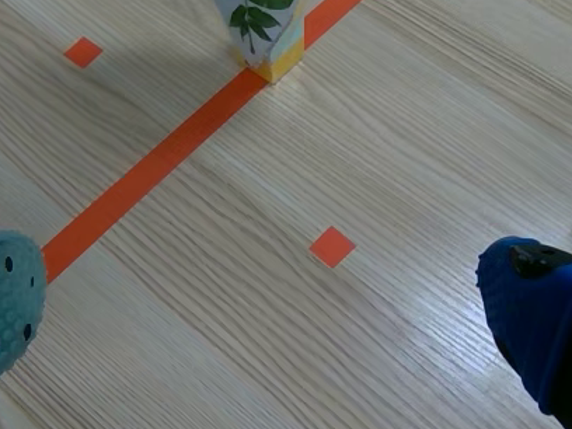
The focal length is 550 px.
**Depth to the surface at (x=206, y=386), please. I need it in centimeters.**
Around 28.4 centimeters

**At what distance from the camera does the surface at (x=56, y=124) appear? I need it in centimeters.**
Around 35.7 centimeters

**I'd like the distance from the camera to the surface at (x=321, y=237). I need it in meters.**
Around 0.319 meters

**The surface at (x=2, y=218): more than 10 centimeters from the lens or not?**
Yes

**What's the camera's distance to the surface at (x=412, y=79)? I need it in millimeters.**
Around 368 millimeters

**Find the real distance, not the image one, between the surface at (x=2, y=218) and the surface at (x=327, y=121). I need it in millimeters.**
Around 205 millimeters

